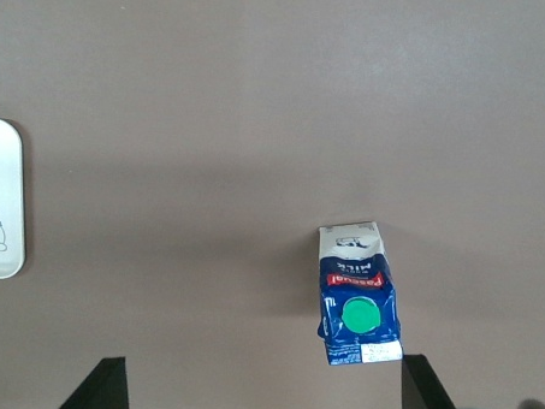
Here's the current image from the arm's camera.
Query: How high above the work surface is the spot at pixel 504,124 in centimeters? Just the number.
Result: 0.0
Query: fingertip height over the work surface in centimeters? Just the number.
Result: 44.8
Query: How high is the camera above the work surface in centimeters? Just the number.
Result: 59.6
